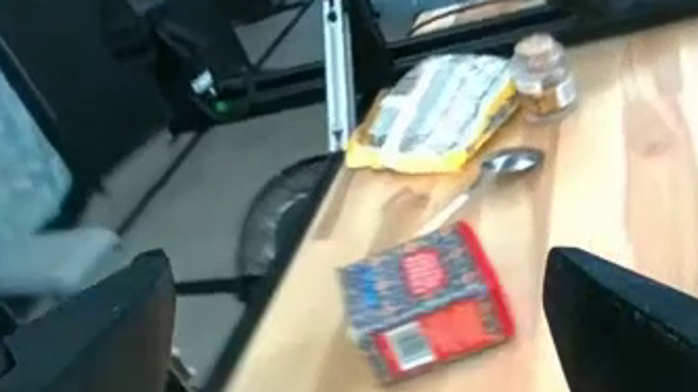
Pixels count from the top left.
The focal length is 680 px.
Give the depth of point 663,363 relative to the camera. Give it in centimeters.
8.6 cm
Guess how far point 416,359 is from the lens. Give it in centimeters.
36.9 cm
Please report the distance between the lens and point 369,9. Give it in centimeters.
66.7 cm
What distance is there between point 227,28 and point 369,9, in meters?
3.185 m
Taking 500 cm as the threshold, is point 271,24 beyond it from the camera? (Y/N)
N
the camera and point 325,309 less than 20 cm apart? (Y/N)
N
